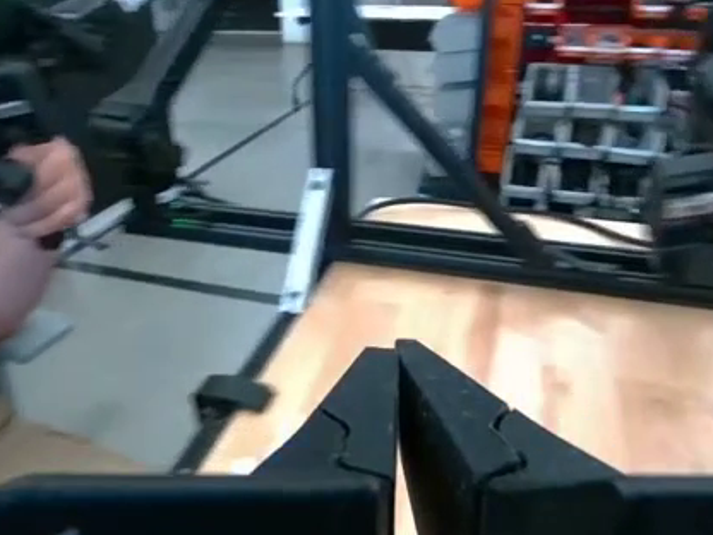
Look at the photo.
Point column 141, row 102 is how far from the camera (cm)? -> Maybe 60.9 cm.
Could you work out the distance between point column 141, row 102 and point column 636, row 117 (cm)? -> 180.7 cm
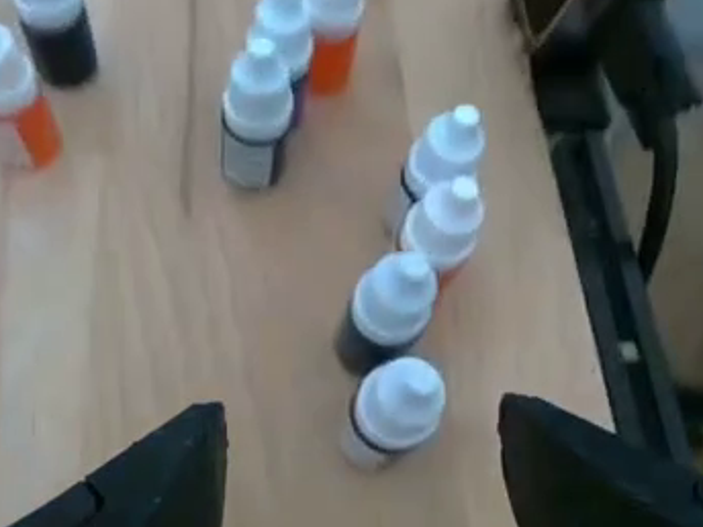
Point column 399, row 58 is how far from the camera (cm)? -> Maybe 23.6 cm.
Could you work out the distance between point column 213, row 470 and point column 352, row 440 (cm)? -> 7.5 cm
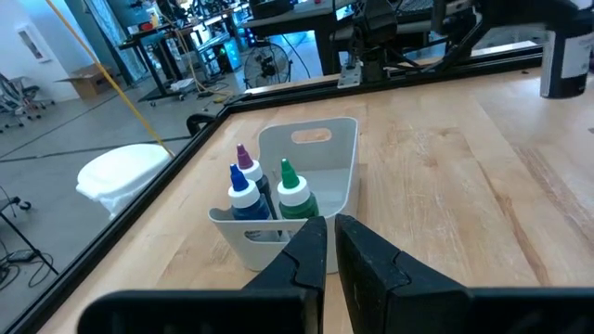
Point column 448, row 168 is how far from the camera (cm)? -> Maybe 40.2 cm.
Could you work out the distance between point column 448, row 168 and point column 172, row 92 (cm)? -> 423.1 cm
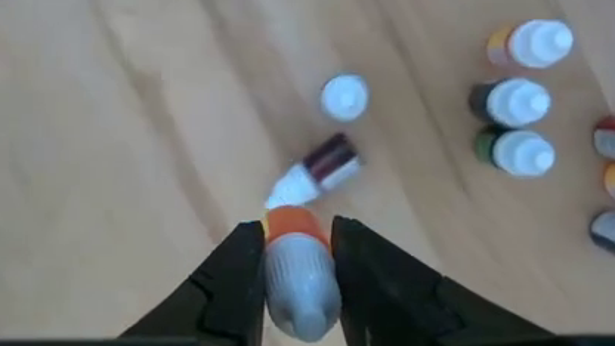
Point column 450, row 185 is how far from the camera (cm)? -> Maybe 22.8 cm.
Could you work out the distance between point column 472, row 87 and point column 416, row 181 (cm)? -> 4.8 cm
